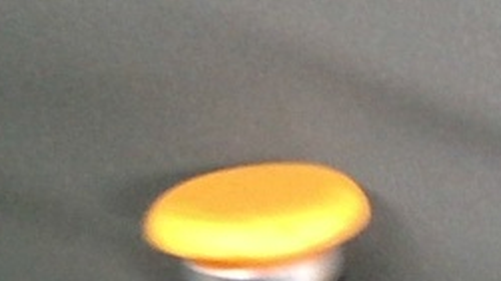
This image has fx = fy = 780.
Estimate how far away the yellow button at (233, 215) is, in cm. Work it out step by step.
Physical size ≈ 4.1 cm
Opposite edges: (146, 215), (370, 215)
Size in the image = 370 - 146 = 224 px
Depth = focal length * physical size / size in the image = 780 * 4.1 / 224 = 14.3 cm
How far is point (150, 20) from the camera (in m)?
0.157
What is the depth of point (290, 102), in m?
0.157
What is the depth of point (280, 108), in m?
0.158
